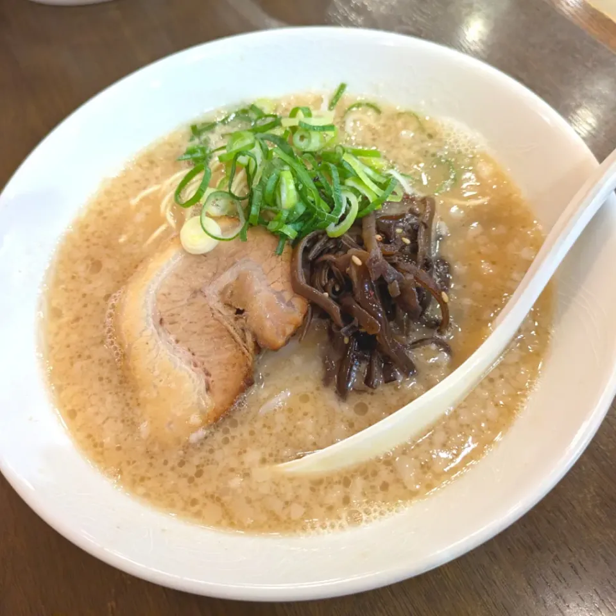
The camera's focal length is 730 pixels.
- What's the camera depth reading for the sliced scallion ring @ 235,214? Tell me briefly.
- Close to 25.2 centimeters.
- Give me the depth of the shredded black fungus. Tell me briefly.
- About 22.7 centimeters.
- For this image, is the sliced chashu pork less than 10 centimeters away from the camera? Reply YES or NO.
- NO.
